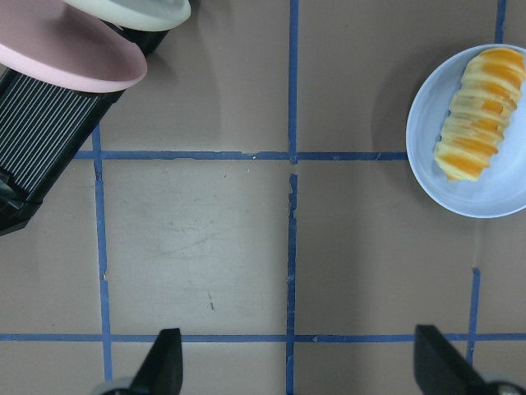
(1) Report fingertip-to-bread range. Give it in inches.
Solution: approximately 15.0 inches
